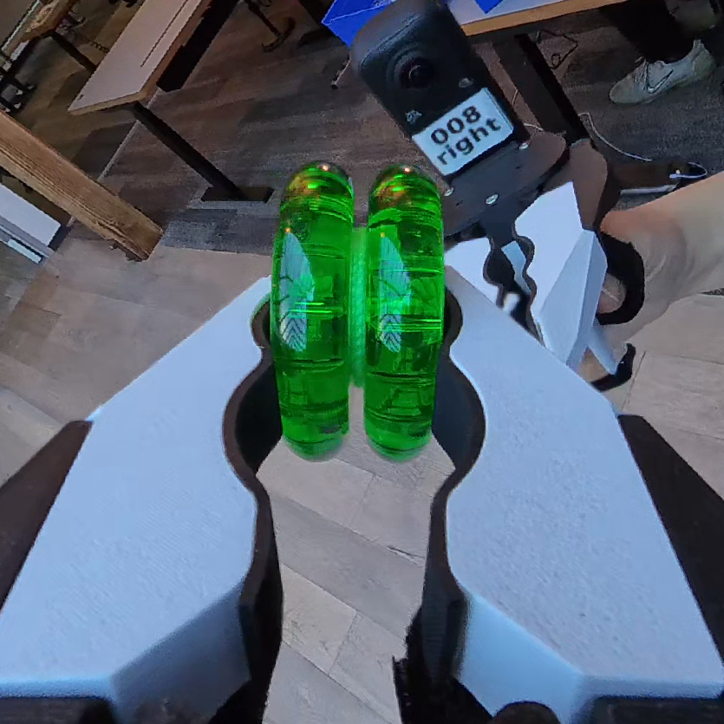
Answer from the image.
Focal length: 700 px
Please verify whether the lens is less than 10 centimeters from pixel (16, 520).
Yes.
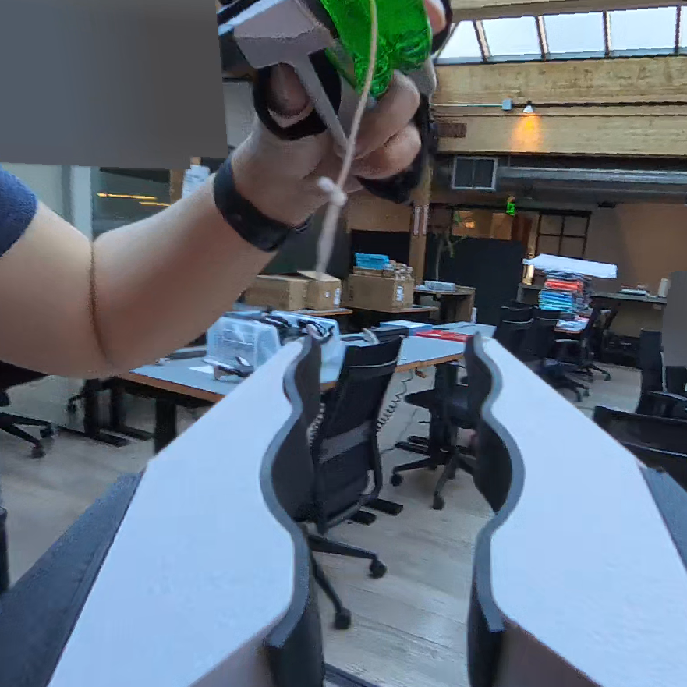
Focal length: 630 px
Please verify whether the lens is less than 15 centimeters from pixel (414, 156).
No.
